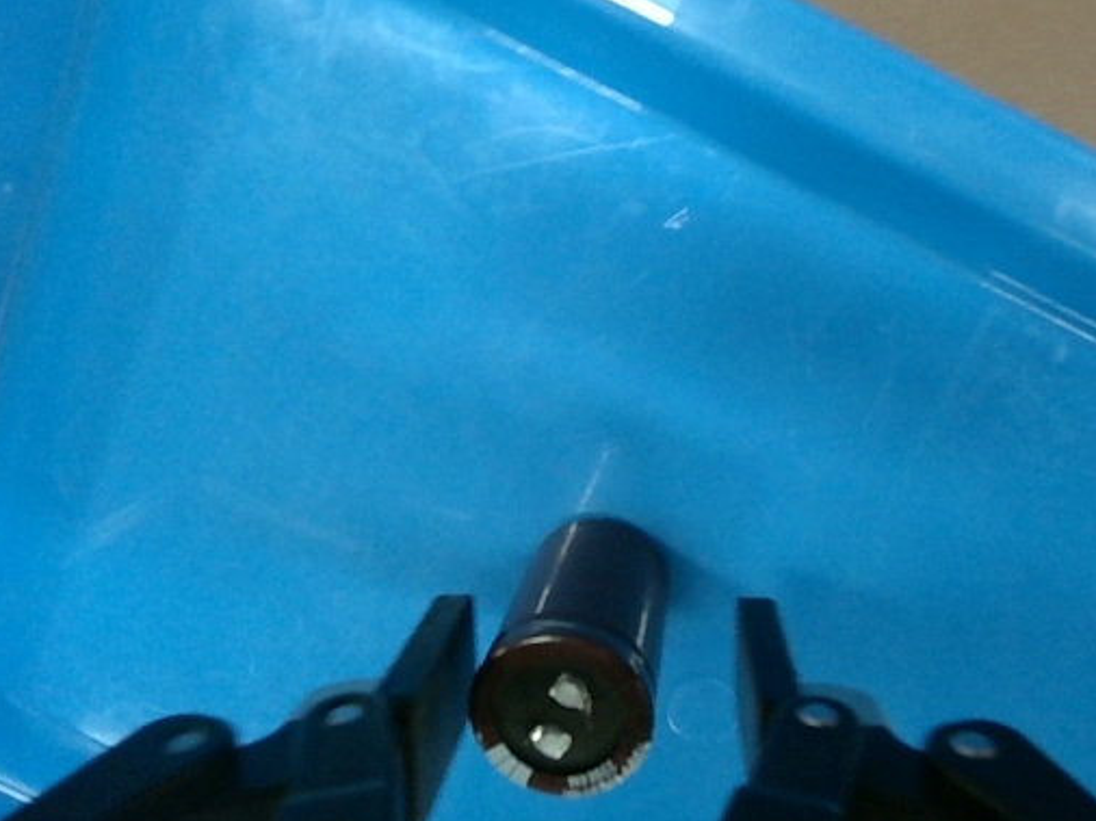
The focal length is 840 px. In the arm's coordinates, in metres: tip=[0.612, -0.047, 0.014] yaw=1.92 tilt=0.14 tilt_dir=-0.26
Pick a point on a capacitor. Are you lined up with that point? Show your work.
Capacitor: pixel (581, 627)
Going straight down, the gripper lands at: (601, 671)
Error right in the picture ≈ 0.001 m
Error up in the picture ≈ 0.023 m
Picture right, in the arm's axes = (cos(yaw), sin(yaw)) = (cos(1.92), sin(1.92)) = (-0.342, 0.940)
Picture up, in the arm's axes = (-sin(yaw), cos(yaw)) = (-0.940, -0.342)
Move = error right · picture right + error up · picture up = 0.001 · (-0.342, 0.940) + 0.023 · (-0.940, -0.342) = (-0.022, -0.007) m
Goal = tip + move = (0.612, -0.047) + (-0.022, -0.007) = (0.590, -0.054) m
Length of the move = √((-0.022)² + (-0.007)²) = 0.023 m
Lined up (within 0.02 m)? 0.023 ≥ 0.02, so no
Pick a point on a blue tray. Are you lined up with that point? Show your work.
Blue tray: pixel (280, 258)
Going straight down, the gripper lands at: (601, 671)
Error right in the picture ≈ -0.065 m
Error up in the picture ≈ 0.080 m
Picture right, in the arm's axes = (cos(yaw), sin(yaw)) = (cos(1.92), sin(1.92)) = (-0.342, 0.940)
Picture up, in the arm's axes = (-sin(yaw), cos(yaw)) = (-0.940, -0.342)
Move = error right · picture right + error up · picture up = -0.065 · (-0.342, 0.940) + 0.080 · (-0.940, -0.342) = (-0.053, -0.088) m
Goal = tip + move = (0.612, -0.047) + (-0.053, -0.088) = (0.559, -0.135) m
Length of the move = √((-0.053)² + (-0.088)²) = 0.103 m
Lined up (within 0.02 m)? 0.103 ≥ 0.02, so no
